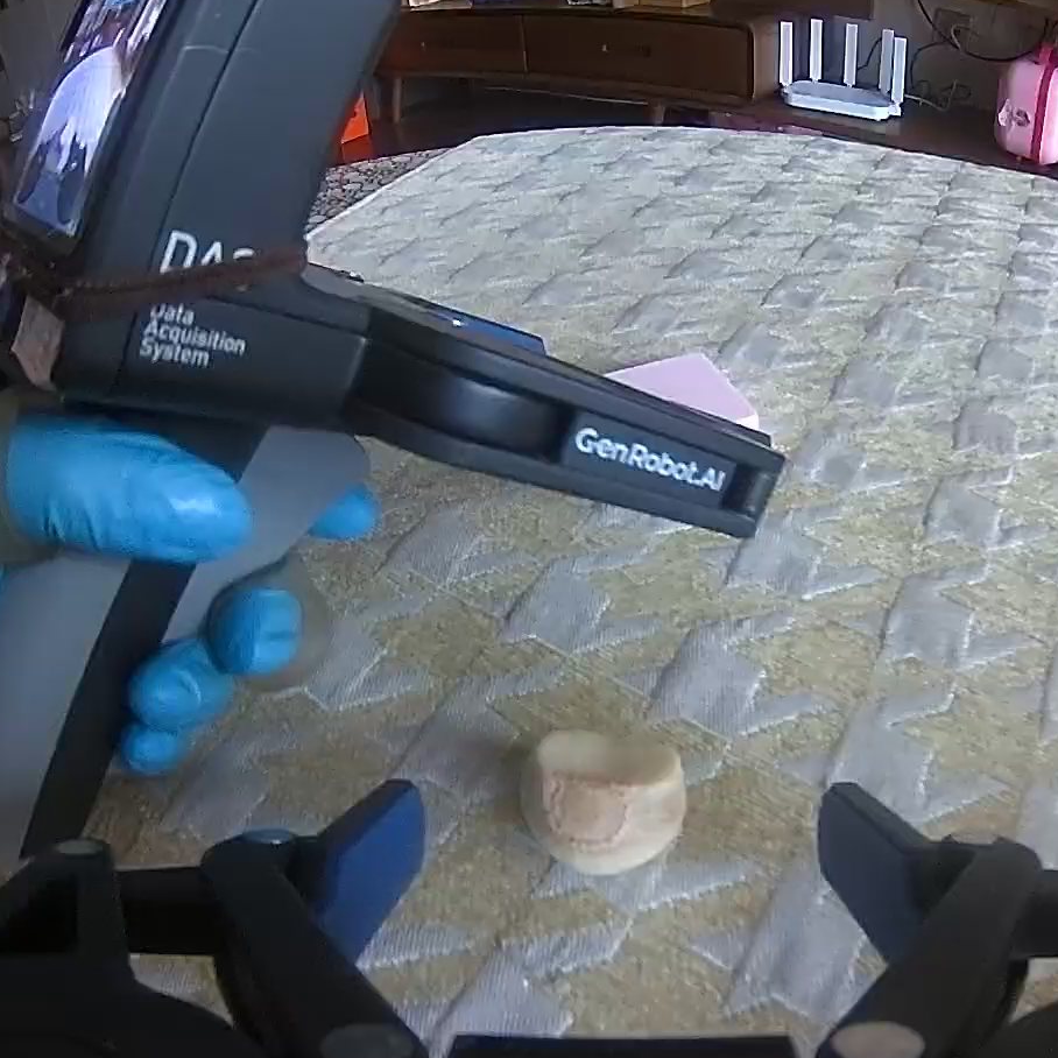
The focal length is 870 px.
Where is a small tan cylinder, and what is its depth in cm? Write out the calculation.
Pixel: (604, 803)
Edge pixels: (519, 802), (686, 802)
Size in pixels = 686 - 519 = 167 px
Real size ≈ 3.2 cm
Depth = focal length × real size / size in pixels = 870 × 3.2 / 167 = 16.7 cm
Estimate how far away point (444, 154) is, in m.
0.465
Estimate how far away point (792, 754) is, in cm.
18.6
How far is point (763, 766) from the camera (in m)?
0.185
